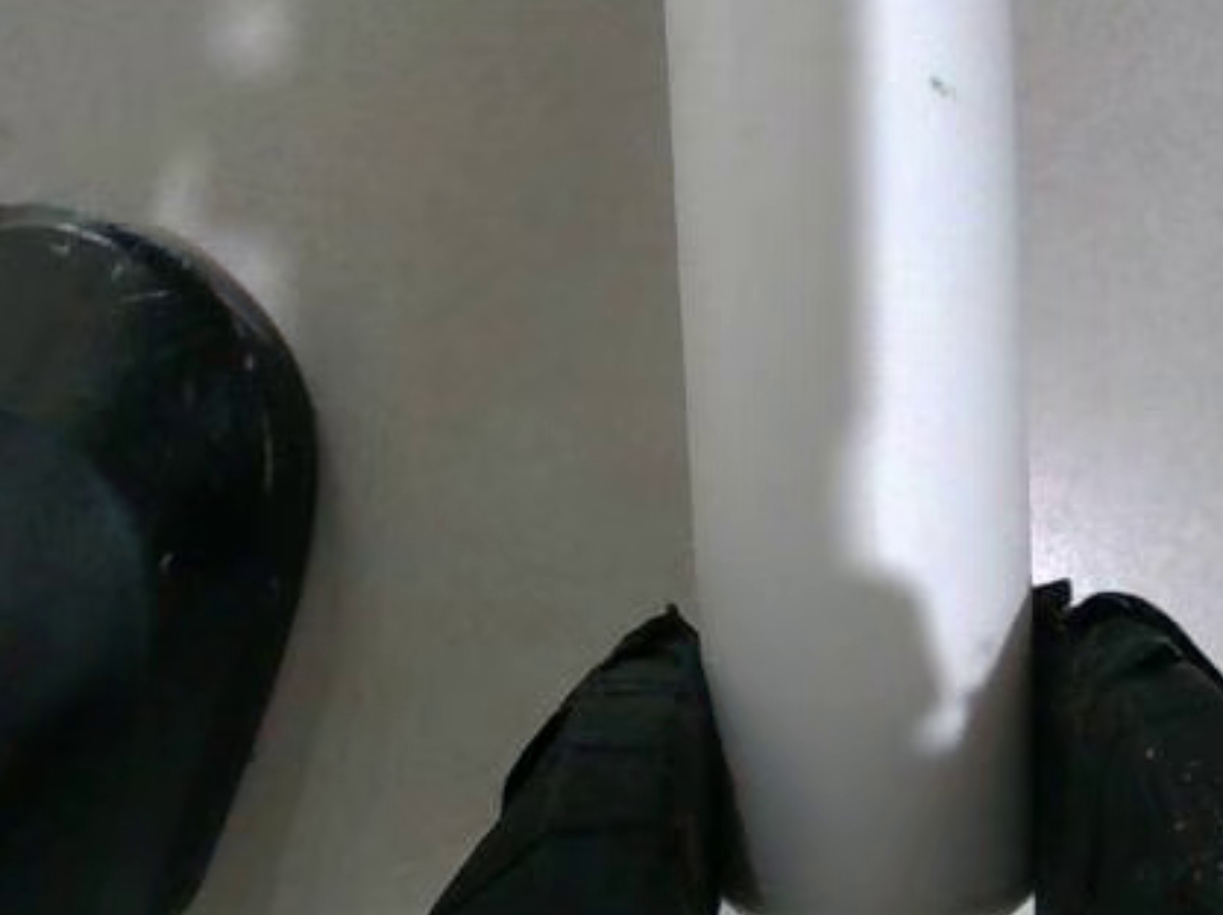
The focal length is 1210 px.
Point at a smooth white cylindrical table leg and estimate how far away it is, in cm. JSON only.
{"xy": [843, 376], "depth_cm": 8.2}
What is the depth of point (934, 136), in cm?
8.4
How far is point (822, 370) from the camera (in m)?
0.083
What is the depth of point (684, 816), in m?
0.074
